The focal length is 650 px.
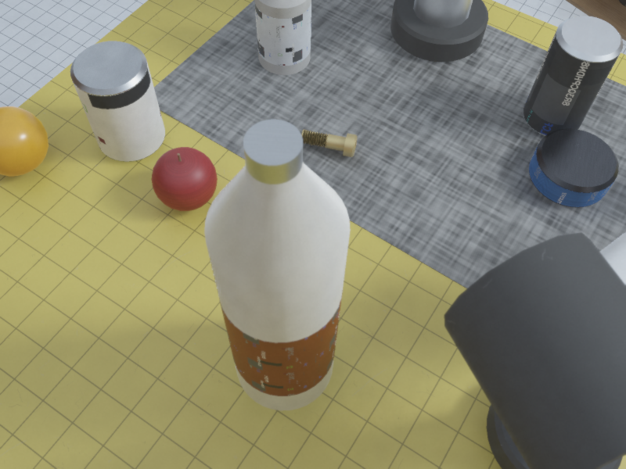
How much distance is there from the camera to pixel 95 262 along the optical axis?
25.29 inches

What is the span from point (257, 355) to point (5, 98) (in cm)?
146.9

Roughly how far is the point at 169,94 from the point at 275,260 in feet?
1.520

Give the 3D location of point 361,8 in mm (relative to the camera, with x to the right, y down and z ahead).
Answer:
(63, -294, 846)

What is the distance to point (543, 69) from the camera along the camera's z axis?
68.7cm

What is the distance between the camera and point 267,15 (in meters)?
0.711

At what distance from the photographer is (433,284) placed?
0.636 meters

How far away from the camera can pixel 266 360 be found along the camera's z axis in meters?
0.468

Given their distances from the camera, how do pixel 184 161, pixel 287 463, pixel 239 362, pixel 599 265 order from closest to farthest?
pixel 599 265 < pixel 239 362 < pixel 287 463 < pixel 184 161

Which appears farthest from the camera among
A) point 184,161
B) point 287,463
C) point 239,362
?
point 184,161

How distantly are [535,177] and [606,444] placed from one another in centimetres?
48.1

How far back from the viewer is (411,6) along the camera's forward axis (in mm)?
798

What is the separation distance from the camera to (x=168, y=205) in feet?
2.125

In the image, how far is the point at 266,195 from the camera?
339mm

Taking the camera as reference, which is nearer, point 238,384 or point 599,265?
point 599,265

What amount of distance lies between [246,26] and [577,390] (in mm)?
683

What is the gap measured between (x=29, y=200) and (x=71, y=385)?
215mm

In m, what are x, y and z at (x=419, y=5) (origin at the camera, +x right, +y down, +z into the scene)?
(0.127, -0.273, 0.773)

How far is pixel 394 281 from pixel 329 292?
243 mm

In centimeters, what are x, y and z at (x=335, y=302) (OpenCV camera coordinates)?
(1.5, 4.6, 43.2)

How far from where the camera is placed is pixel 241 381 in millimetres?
561

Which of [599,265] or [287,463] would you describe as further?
[287,463]

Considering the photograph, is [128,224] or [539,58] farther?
[539,58]
